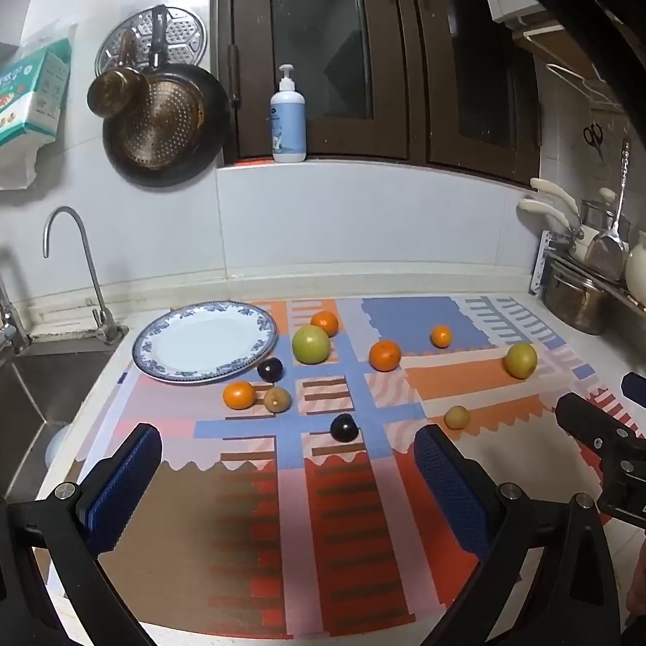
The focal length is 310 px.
If the green fruit located at (x=309, y=343) is nudged a bit to the right in the camera view, does the horizontal gap between it and the yellow-green fruit located at (x=519, y=359) shrink? Answer: yes
Sweeping sideways from the photo's centre, which direction gets you to the plate located at (x=206, y=341) before you hit the edge, right or left? Answer: left
If a robot that mixes up left and right were told to grab the one on the right in this view, which of the green fruit located at (x=309, y=343) or the yellow-green fruit located at (x=519, y=359) would it grab? Answer: the green fruit
